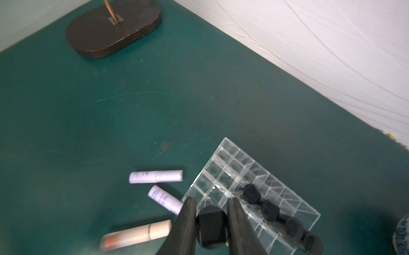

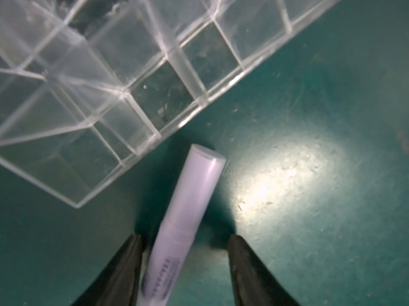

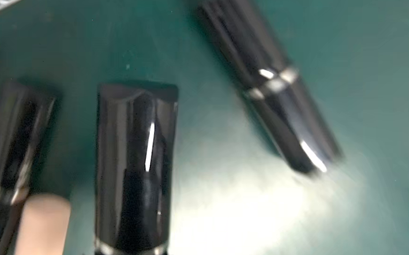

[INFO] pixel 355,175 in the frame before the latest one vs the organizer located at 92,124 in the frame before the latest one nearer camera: The organizer located at 92,124 in the frame before the latest one.
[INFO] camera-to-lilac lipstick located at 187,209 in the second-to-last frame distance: 73 mm.
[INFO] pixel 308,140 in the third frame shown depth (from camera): 128 mm.
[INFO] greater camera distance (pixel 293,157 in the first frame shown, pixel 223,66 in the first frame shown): Pixel 223,66 in the first frame shown.
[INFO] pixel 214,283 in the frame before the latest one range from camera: 105 mm.
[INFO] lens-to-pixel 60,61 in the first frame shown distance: 322 mm.
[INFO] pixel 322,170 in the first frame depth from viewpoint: 268 mm.
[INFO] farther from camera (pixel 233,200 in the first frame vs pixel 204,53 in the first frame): Pixel 204,53 in the first frame.
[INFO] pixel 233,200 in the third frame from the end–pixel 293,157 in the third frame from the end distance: 241 mm.
